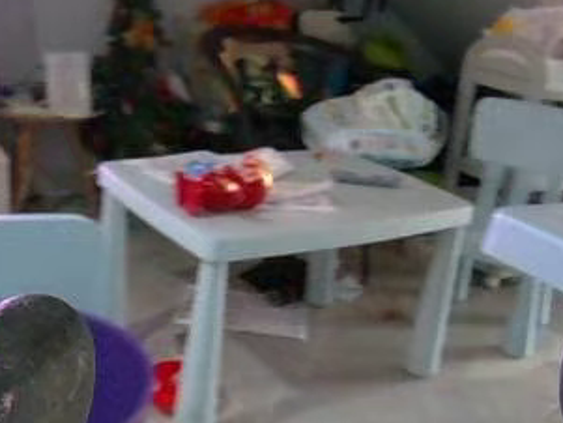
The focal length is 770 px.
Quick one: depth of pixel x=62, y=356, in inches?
roughly 3.5 inches
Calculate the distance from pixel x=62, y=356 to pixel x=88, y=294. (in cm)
roughly 83.0 centimeters
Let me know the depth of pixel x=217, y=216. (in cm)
roughly 140.2 centimeters
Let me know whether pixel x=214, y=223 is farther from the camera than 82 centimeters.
yes
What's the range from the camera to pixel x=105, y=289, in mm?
roughly 897 millimeters
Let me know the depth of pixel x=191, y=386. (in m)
roughly 1.369 meters
